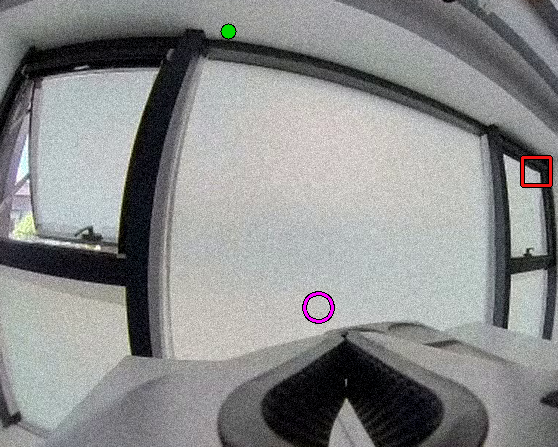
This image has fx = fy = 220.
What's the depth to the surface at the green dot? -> ~75.1 cm
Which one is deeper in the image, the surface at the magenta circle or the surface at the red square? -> the surface at the red square
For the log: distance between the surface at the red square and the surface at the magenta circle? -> ~201.1 cm
